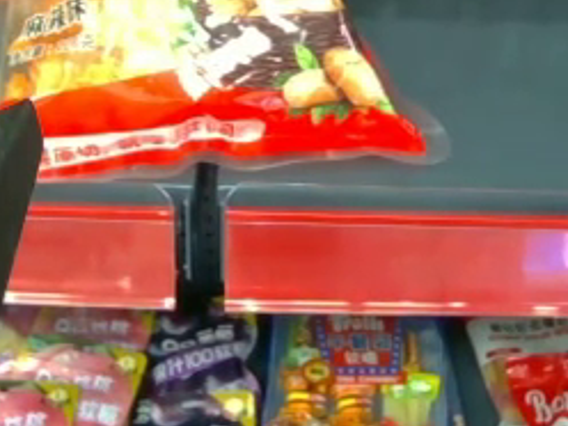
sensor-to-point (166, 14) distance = 28.4 centimeters
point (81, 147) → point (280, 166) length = 7.9 centimeters
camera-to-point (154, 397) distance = 67.4 centimeters
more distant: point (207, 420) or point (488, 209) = point (207, 420)
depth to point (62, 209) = 29.2 centimeters
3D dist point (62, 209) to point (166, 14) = 8.6 centimeters
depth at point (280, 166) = 30.3 centimeters
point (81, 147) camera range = 28.5 centimeters
